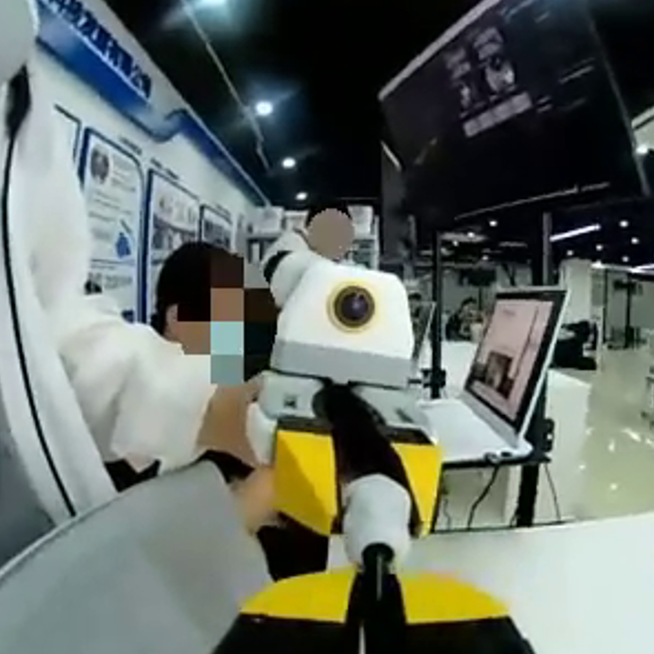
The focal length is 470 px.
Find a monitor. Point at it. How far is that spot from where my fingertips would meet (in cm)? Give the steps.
Where the fingertips would meet: pixel (394, 576), depth ≈ 12.5 cm
Monitor: pixel (508, 366), depth ≈ 76.3 cm
Ahead = object depth − fingertip depth = 76.3 − 12.5 = 63.8 cm
Right of the fingertips ≈ 21.0 cm
Down from the fingertips ≈ -5.5 cm
Straight-line distance = √(ahead² + right² + down²) = √(63.8² + 21.0² + (-5.5)²) = 67.4 cm
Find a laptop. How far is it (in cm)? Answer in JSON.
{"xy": [479, 426], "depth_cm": 77.1}
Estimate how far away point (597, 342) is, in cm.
514.7
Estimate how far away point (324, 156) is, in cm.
470.1
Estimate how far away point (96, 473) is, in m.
0.287
